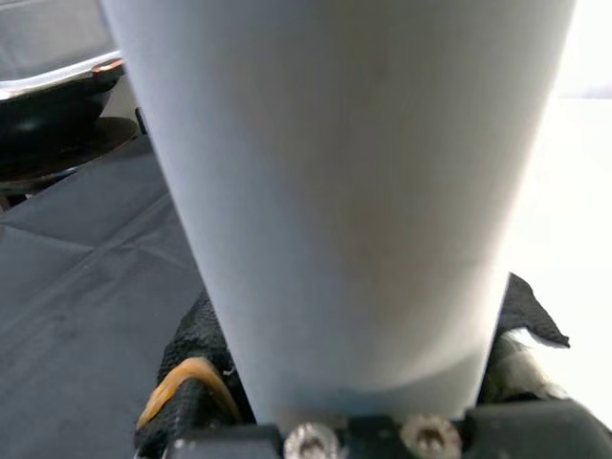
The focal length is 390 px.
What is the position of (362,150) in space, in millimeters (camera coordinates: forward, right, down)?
(43, 6, -8)

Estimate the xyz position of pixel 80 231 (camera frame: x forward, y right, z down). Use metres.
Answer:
(0.308, -0.180, 0.005)

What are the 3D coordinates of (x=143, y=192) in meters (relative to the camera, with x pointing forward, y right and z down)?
(0.358, -0.150, -0.030)

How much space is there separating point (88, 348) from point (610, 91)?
67.2 cm

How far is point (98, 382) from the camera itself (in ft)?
0.687

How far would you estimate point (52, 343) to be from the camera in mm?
226

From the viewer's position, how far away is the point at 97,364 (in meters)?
0.217

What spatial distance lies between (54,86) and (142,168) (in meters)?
0.241

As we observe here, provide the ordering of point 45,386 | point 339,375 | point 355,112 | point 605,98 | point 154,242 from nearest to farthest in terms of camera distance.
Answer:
point 355,112 → point 339,375 → point 45,386 → point 154,242 → point 605,98

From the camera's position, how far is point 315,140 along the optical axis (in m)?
0.043

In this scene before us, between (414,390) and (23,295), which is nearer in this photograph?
(414,390)

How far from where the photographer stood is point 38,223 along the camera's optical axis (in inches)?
12.32

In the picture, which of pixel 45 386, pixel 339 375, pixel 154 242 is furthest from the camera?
pixel 154 242

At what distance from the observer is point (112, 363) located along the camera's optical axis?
21.8 cm

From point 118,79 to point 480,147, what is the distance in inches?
24.34

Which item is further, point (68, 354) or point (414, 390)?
point (68, 354)

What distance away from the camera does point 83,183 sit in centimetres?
36.2

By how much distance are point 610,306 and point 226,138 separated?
11.25 inches

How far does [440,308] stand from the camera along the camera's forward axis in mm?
57

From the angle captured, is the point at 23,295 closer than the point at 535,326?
No

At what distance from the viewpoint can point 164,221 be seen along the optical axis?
0.325m

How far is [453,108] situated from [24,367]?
259mm

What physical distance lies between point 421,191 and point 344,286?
0.016m
